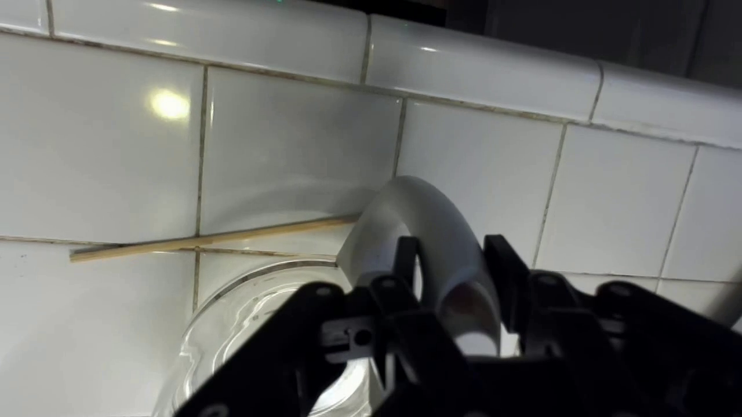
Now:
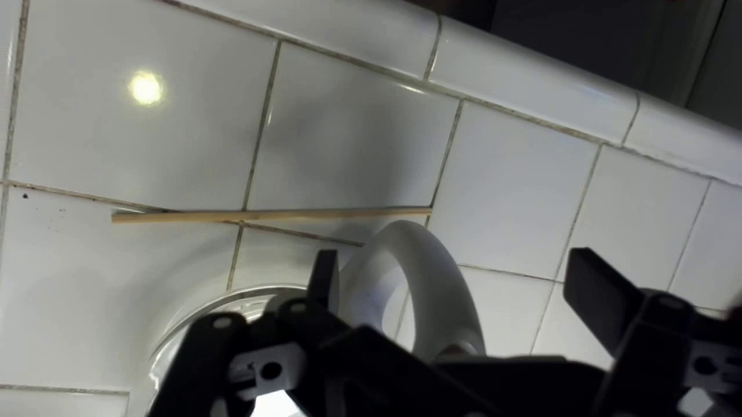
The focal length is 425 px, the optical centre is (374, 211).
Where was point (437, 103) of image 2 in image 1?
[378, 105]
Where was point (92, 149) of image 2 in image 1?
[41, 195]
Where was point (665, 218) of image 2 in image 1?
[650, 191]
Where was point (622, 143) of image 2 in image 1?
[590, 120]
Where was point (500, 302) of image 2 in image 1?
hidden
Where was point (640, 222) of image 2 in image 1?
[622, 199]
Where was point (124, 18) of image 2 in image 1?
[49, 67]
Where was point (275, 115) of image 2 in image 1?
[212, 140]
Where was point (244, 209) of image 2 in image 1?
[198, 235]
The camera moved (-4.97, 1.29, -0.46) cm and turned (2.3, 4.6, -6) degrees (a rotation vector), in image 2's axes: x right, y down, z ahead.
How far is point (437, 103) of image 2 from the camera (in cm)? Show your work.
In image 1: (378, 105)
Lens distortion: small
With the camera's turn undone = (378, 105) rotated by (-2.3, -4.6, 6) degrees = (354, 122)
Disparity in x = 354 - 437 = -83 px
Pixels from centre = 354 - 374 = -20 px
Depth = (focal length × move right - pixels from centre × move ahead) / disparity = (425 × (-4.97) - (-20) × (-0.46)) / (-83) = (-2112.25 - 9.2) / (-83) = -2121.45 / (-83) = 25.6 cm
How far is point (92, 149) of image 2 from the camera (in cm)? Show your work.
In image 1: (41, 195)
Lens distortion: small
With the camera's turn undone = (41, 195) rotated by (-2.3, -4.6, 6) degrees = (-14, 173)
Disparity in x = -14 - 92 = -106 px
Pixels from centre = -14 - 374 = -388 px
Depth = (focal length × move right - pixels from centre × move ahead) / disparity = (425 × (-4.97) - (-388) × (-0.46)) / (-106) = (-2112.25 - 178.48) / (-106) = -2290.73 / (-106) = 21.6 cm
